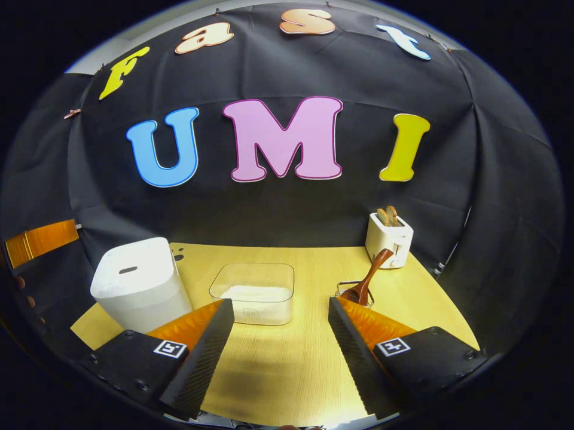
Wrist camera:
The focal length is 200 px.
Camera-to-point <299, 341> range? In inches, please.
13.7
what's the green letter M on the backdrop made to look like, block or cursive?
The M is pink/purple rather than green, and it's a block letter.
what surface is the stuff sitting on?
a light wood tabletop
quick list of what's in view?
colored letters, white lidded box, clear container, toaster, wooden spoon, gripper fingers
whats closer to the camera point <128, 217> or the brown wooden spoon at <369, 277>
brown wooden spoon at <369, 277>
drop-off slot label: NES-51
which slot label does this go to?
NES-51
